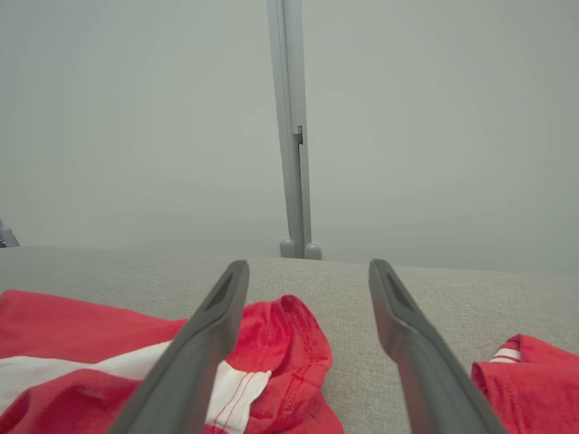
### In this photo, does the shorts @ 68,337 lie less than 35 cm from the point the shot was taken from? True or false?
True.

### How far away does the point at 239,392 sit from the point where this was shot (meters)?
0.163 m.

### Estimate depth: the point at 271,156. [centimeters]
67.3 cm.

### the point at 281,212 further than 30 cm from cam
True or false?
True.

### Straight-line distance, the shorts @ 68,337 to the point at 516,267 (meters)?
0.744 m.

